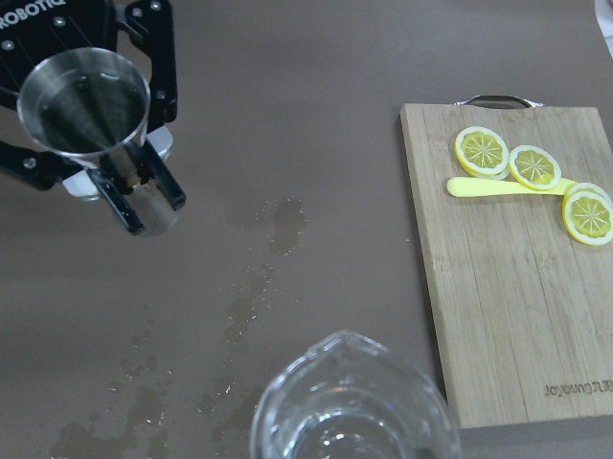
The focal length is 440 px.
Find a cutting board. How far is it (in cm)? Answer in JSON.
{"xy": [522, 294], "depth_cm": 42.4}
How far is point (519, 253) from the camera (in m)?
0.439
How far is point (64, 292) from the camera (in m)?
0.388
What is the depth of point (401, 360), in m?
0.403
